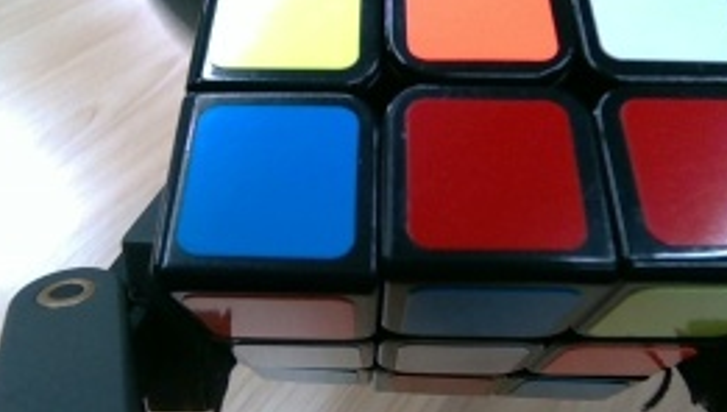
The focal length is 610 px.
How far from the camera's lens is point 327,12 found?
72 millimetres

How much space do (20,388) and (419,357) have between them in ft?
0.159

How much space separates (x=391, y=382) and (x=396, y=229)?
4.7cm

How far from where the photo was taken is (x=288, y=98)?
0.068 meters

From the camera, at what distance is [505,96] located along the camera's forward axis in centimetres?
6.7

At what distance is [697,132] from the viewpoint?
64 mm

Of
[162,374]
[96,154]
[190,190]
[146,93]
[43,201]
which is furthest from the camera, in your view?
[146,93]

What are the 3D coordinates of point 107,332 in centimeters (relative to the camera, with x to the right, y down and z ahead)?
(-2.8, 1.4, 6.6)

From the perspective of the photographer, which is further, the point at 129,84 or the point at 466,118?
the point at 129,84

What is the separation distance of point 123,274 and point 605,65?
0.217ft

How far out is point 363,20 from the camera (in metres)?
0.072

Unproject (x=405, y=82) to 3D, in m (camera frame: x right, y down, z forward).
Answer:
(0.005, -0.015, 0.071)

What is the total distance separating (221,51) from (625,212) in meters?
0.048

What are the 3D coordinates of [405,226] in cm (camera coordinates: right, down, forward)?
(0.4, 0.2, 6.1)

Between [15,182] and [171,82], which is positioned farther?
[171,82]

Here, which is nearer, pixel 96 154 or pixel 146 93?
pixel 96 154

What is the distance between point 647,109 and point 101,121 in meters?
0.254

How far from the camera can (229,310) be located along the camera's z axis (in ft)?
0.222

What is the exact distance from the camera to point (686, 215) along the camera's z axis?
0.060 m

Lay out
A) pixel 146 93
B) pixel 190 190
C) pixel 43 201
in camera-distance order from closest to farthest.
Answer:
pixel 190 190 → pixel 43 201 → pixel 146 93

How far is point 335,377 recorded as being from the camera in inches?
3.95

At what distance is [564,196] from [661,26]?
0.027 meters

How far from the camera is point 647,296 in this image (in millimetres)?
62
